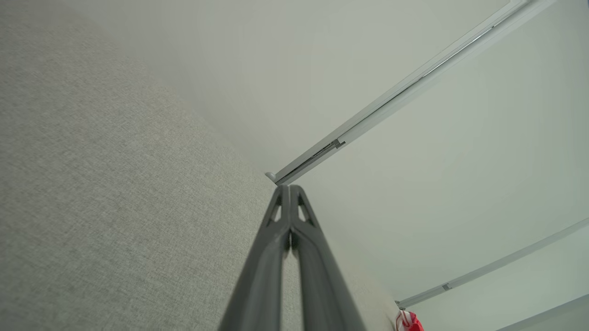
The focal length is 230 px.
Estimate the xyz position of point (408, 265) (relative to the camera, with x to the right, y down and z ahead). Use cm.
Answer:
(54.2, 42.6, 105.4)

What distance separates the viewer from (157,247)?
0.585 ft

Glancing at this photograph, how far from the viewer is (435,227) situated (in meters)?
0.94

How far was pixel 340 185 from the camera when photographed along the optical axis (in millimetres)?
819

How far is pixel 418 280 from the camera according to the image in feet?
3.65

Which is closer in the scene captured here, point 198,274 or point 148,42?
point 198,274

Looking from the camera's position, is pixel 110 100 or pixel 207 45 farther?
pixel 207 45

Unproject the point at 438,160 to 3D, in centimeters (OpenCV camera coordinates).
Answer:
(51.2, -5.8, 78.6)

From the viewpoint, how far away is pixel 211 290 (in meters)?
0.19

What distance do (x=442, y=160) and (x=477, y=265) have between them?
69.3 cm

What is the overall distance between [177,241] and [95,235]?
0.197 feet

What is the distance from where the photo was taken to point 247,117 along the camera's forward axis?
68.2 centimetres

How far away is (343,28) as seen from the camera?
579 mm

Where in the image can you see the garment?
[409, 322]

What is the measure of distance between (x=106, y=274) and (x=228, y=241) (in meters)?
0.11

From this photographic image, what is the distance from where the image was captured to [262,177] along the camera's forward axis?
1.407 feet

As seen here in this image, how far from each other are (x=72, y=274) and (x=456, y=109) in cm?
90.9

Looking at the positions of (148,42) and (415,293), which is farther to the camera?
(415,293)
